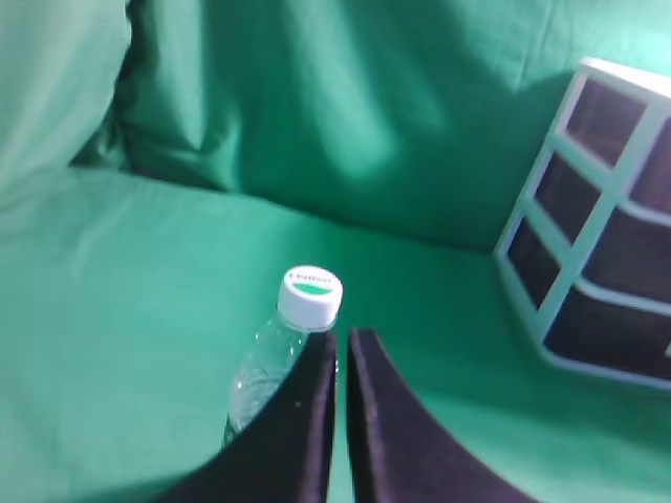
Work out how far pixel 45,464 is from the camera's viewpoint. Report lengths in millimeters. 334 mm.
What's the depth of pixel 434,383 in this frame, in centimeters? 48.7 cm.
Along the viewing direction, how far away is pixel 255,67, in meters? 0.655 m.
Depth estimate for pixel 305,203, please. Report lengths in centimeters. 73.5 cm.
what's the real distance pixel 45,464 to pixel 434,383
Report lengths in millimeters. 319 mm.
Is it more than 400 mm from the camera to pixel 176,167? Yes.
